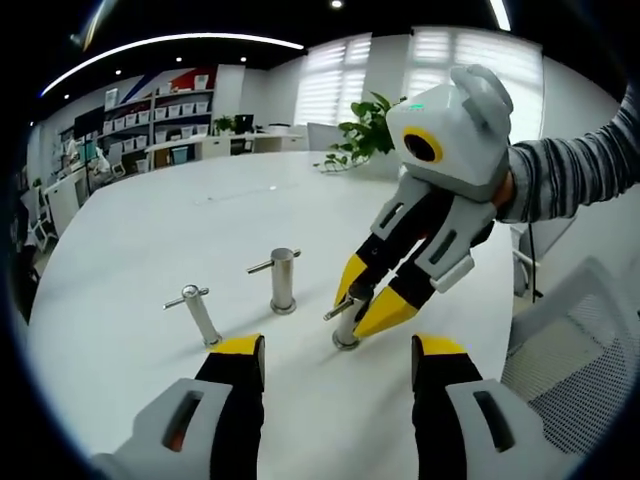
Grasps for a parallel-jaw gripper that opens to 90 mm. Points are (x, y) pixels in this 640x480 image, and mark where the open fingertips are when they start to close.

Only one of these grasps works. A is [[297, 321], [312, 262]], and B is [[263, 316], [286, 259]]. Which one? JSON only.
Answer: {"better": "B", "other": "slips"}

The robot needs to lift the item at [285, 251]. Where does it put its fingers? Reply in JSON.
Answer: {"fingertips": [[228, 295], [311, 273]]}

